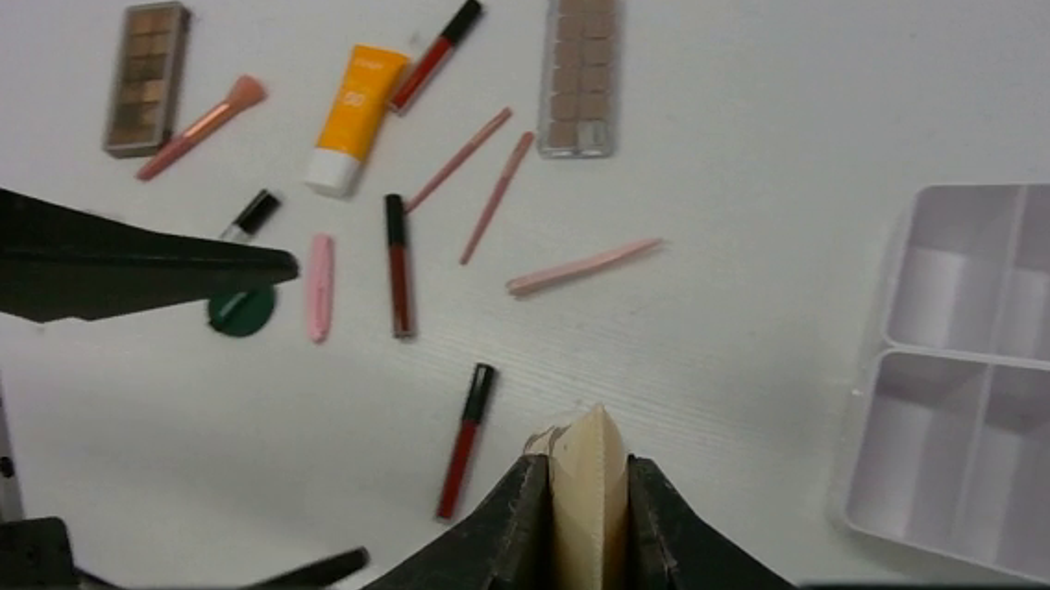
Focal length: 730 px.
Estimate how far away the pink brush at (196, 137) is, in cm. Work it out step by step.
True size ≈ 11.2 cm
Edge pixels: (150, 179), (259, 81)
Size in pixels = √((259 − 150)² + (179 − 81)²) = 147 px
Depth = focal length × true size ÷ size in pixels = 730 × 11.2 ÷ 147 = 55.6 cm
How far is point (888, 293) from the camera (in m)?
0.391
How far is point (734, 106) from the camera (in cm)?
49.1
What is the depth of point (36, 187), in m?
0.568
